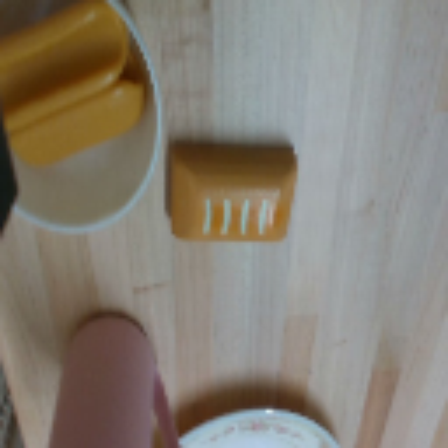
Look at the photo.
[request] how long the bread seen at (x=232, y=190) in real life
(Unit: inches) Answer in JSON.
[reply] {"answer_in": 3.5}
